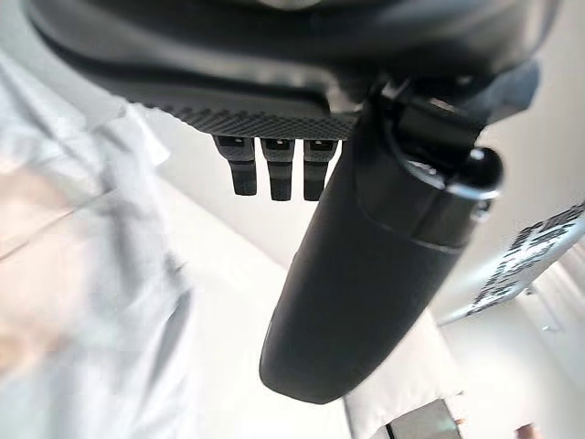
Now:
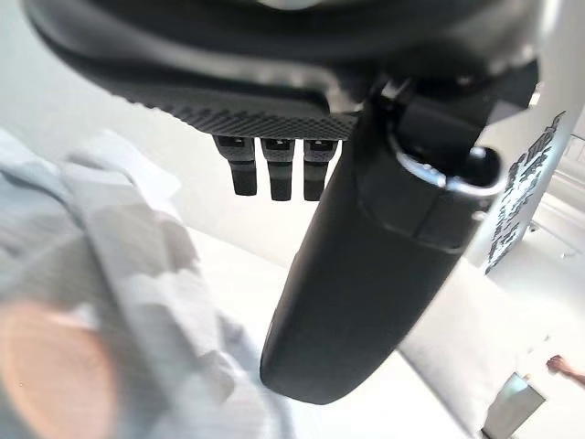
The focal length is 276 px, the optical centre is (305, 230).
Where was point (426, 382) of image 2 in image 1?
hidden
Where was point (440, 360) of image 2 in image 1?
hidden
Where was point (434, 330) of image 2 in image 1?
hidden
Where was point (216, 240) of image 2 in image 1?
[207, 211]
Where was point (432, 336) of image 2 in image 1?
hidden
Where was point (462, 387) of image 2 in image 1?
[367, 400]
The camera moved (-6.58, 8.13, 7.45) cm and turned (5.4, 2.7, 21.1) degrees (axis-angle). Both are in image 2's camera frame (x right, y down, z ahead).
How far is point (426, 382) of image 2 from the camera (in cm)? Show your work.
Match in image 1: hidden, so can't triangulate
Depth ≈ 67.3 cm
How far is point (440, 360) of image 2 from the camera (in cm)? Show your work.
Match in image 1: hidden, so can't triangulate
Depth ≈ 69.5 cm
